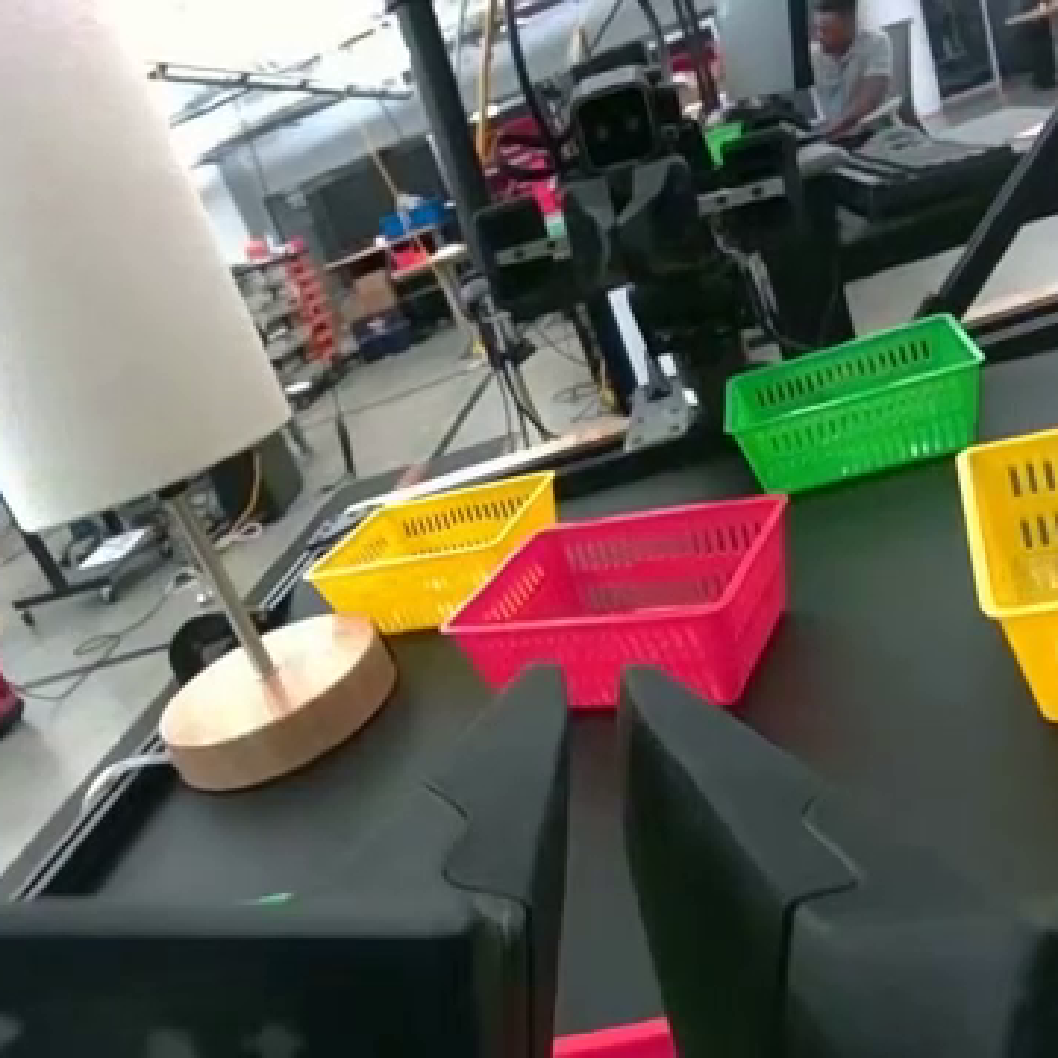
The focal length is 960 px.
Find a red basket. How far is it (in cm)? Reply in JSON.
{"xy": [603, 568], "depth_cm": 62.2}
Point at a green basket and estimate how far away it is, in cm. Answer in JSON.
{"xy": [859, 409], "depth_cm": 64.3}
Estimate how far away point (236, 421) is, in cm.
52.8
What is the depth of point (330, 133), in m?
4.944
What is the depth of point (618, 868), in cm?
40.2
